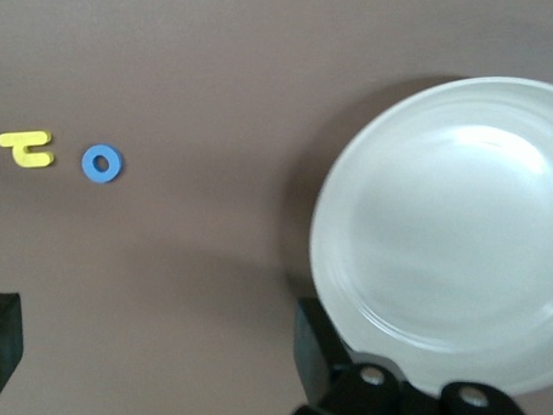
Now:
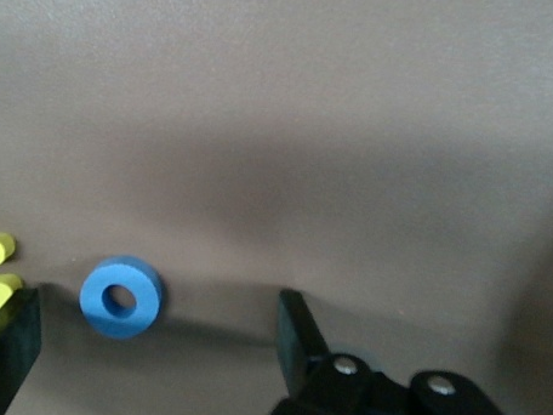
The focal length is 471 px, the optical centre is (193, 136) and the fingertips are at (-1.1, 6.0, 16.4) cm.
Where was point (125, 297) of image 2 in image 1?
[104, 162]
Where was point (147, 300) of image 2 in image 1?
[114, 163]
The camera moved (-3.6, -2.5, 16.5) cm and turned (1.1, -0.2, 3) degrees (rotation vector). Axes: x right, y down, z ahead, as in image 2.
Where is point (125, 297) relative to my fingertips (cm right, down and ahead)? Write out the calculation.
Match in image 1: (104, 162)
Lens distortion: small
With the camera's turn undone = (104, 162) rotated by (-1.1, 0.2, -3) degrees = (107, 176)
Disparity in y = 176 − 297 = -121 px
Pixels from centre = 176 − 136 = 40 px
Depth = (focal length × move down − pixels from centre × move ahead) / disparity = (471 × (-2.5) − 40 × 16.5) / (-121) = (-1177.5 − 660) / (-121) = -1837.5 / (-121) = 15.2 cm
Right of the camera = (x − centre x) × depth / focal length = (125 − 193) × 15.2 / 471 = -2.2 cm
Down from the camera = (y − centre y) × depth / focal length = (297 − 136) × 15.2 / 471 = 5.2 cm
Offset = (right, down, depth) − fingertips = (-2.2, 5.2, 15.2) − (-1.1, 6.0, 16.4) = (-1.1, -0.8, -1.2) cm
If I closed now, would that point be between the fingertips? yes
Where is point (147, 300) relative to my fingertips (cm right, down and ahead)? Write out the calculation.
Match in image 1: (114, 163)
Lens distortion: small
With the camera's turn undone = (114, 163) rotated by (-1.1, 0.2, -3) degrees = (117, 176)
Disparity in y = 176 − 300 = -124 px
Pixels from centre = 176 − 136 = 40 px
Depth = (focal length × move down − pixels from centre × move ahead) / disparity = (471 × (-2.5) − 40 × 16.5) / (-124) = (-1177.5 − 660) / (-124) = -1837.5 / (-124) = 14.8 cm
Right of the camera = (x − centre x) × depth / focal length = (147 − 193) × 14.8 / 471 = -1.4 cm
Down from the camera = (y − centre y) × depth / focal length = (300 − 136) × 14.8 / 471 = 5.2 cm
Offset = (right, down, depth) − fingertips = (-1.4, 5.2, 14.8) − (-1.1, 6.0, 16.4) = (-0.3, -0.8, -1.6) cm
If I closed now, would that point be between the fingertips? yes
